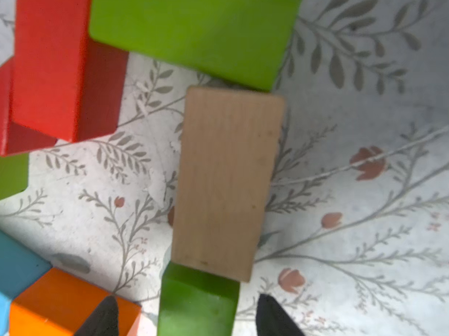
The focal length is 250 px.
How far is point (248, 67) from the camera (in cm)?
7.1
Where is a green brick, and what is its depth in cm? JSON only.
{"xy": [193, 333], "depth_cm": 9.6}
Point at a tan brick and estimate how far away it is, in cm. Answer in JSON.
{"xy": [223, 182], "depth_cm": 8.1}
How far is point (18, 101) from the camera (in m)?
0.094
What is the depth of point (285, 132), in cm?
9.8
